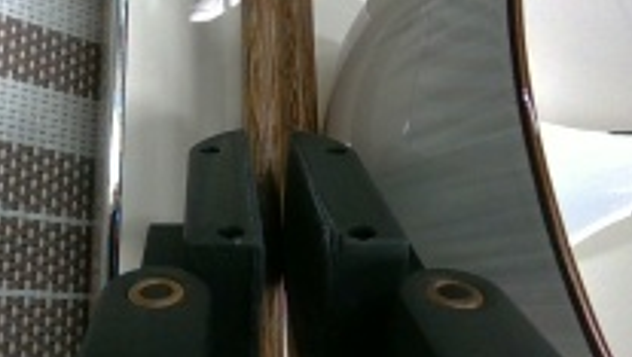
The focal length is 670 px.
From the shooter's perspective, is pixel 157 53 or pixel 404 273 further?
pixel 157 53

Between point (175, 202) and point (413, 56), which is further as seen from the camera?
point (175, 202)

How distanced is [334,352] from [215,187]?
0.03m

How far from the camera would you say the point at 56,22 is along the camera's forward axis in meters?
0.11

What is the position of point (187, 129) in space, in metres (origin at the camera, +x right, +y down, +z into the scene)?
(-0.026, -0.010, 0.129)

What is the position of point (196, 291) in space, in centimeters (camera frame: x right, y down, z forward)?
(-1.3, 1.2, 7.1)

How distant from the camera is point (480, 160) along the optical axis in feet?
0.30

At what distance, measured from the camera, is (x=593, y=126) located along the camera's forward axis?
0.17m

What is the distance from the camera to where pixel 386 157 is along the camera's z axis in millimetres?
96

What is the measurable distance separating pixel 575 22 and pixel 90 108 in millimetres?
111

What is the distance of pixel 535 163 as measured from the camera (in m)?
0.09

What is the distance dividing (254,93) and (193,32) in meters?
0.04

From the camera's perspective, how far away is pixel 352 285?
7.8 centimetres

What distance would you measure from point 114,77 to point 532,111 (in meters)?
0.06

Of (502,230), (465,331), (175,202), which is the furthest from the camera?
(175,202)

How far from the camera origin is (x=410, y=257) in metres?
0.08

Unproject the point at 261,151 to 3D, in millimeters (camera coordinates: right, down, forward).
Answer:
(-9, -4, 101)

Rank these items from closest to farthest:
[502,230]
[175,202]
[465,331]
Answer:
[465,331], [502,230], [175,202]

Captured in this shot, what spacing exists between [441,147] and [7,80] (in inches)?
2.76

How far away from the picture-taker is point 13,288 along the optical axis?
0.10 metres

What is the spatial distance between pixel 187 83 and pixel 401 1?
0.04 meters

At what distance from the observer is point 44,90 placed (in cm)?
10.9

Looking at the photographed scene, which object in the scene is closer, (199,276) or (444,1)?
(199,276)
